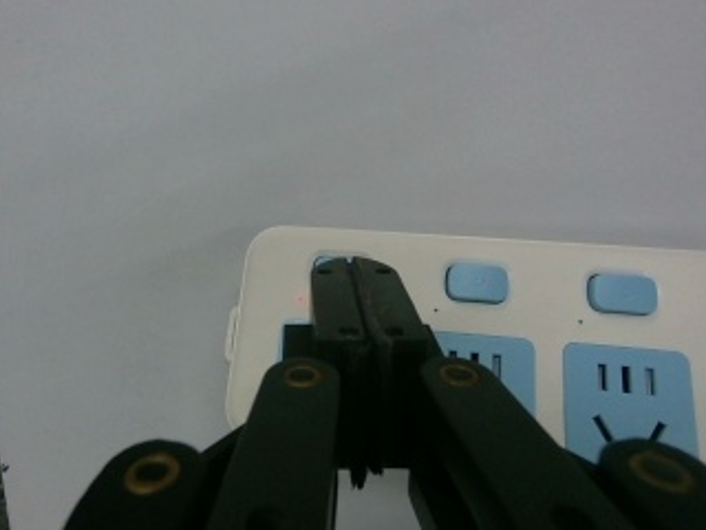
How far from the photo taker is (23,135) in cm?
20.7

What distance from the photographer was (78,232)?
193 millimetres

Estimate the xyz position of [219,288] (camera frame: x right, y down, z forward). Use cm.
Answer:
(-5.3, 0.9, 18.5)

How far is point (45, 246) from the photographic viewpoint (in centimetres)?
19.2

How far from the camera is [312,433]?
60 millimetres

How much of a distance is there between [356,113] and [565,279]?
0.349ft

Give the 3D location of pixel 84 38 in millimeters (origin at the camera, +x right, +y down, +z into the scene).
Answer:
(-130, -110, 220)

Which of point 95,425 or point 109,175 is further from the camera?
point 109,175

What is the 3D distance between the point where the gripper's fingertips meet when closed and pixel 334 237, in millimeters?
48

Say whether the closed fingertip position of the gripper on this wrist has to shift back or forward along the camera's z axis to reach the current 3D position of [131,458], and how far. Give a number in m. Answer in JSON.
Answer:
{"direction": "back", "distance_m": 0.058}

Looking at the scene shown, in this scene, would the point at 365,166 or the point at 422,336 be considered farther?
the point at 365,166

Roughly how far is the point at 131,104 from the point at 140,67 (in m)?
0.020

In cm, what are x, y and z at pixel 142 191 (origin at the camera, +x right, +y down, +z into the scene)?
(-9.0, -3.2, 19.7)

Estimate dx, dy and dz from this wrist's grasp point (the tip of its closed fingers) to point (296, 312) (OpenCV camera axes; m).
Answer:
(-0.018, 0.008, 0.038)

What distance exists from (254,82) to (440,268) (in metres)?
0.121

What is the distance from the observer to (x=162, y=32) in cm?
21.9

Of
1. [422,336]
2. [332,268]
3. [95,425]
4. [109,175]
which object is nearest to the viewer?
[422,336]

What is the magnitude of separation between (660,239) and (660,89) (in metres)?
0.063

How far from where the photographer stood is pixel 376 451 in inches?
3.18

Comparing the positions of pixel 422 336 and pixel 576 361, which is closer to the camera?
pixel 422 336

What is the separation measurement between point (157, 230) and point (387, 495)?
0.134 m

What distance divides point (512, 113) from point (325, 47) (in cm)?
8.6

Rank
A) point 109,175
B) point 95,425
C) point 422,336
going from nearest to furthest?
point 422,336, point 95,425, point 109,175

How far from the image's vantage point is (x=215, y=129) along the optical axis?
0.204 metres

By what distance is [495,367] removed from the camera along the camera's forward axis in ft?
0.476

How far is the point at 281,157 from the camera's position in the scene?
19.9 cm

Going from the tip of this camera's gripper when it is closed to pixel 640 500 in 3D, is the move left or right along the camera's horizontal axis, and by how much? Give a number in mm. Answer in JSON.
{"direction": "right", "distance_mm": 31}
